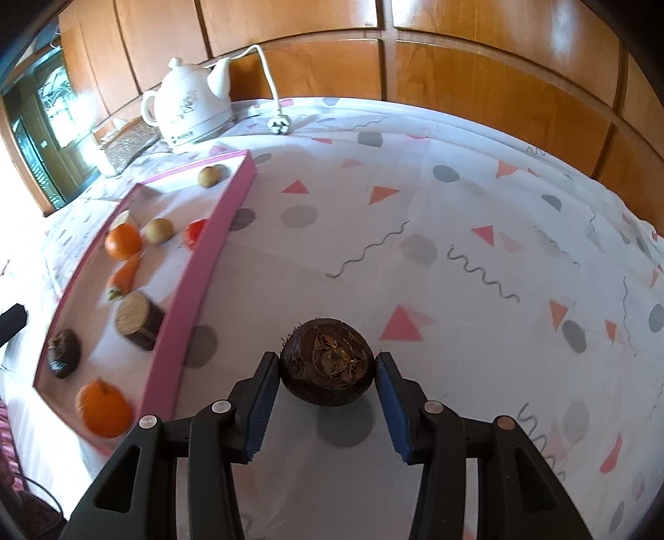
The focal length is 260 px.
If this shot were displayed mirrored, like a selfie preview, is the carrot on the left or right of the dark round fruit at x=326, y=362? right
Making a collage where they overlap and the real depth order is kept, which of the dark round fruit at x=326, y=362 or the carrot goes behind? the carrot
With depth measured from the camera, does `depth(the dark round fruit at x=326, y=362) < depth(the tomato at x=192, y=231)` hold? yes
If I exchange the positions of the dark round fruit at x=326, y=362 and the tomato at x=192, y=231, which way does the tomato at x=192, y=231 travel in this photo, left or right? right
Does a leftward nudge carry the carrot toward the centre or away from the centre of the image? away from the centre
